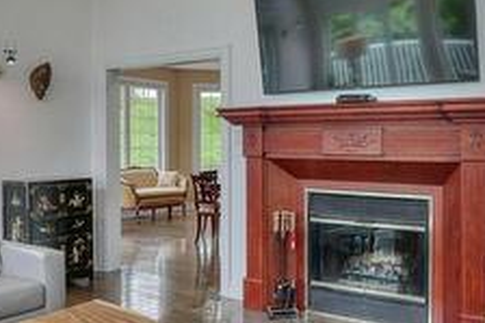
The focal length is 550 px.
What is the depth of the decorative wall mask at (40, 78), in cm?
520.9
